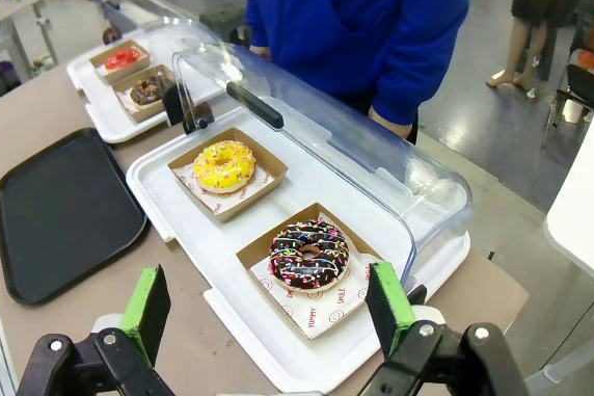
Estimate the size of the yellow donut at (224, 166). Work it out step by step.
Physical size ≈ 9.1 cm
Edges: (197, 180), (251, 153)
Size in the image = sqrt((251 - 197)^2 + (180 - 153)^2) = 60 px
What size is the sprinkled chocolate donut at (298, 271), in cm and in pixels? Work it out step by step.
Physical size ≈ 9.2 cm
Edges: (270, 255), (348, 255)
Size in the image = 348 - 270 = 78 px
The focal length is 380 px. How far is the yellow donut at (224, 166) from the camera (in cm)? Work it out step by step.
Depth = focal length * physical size / size in the image = 380 * 9.1 / 60 = 57.6 cm
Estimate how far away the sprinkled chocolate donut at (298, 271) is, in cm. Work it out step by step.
Depth = focal length * physical size / size in the image = 380 * 9.2 / 78 = 44.8 cm
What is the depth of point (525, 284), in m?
1.231
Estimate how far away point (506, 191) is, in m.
1.580
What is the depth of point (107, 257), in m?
0.466
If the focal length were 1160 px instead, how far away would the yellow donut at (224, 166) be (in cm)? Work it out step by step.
Depth = focal length * physical size / size in the image = 1160 * 9.1 / 60 = 175.9 cm
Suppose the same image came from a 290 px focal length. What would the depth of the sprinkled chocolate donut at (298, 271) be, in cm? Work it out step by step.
Depth = focal length * physical size / size in the image = 290 * 9.2 / 78 = 34.2 cm
